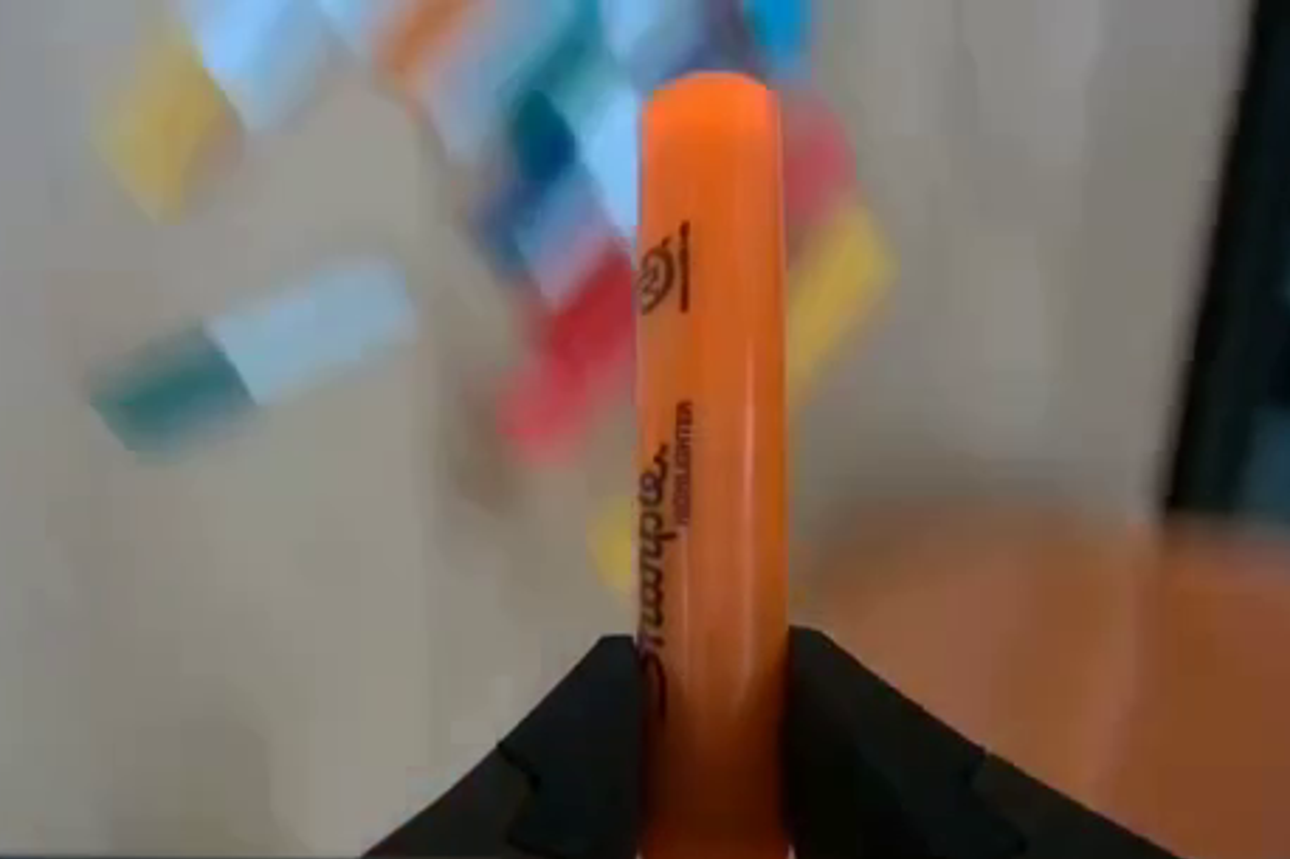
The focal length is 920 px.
Suppose the yellow marker at column 170, row 125 is dragged straight away from the orange marker at column 708, row 285. Which way does it move in the camera's view, right or left?
left
If a tool must reach the orange marker at column 708, row 285 from the side not facing the yellow marker at column 170, row 125, is that right or left, from the camera's view?
right
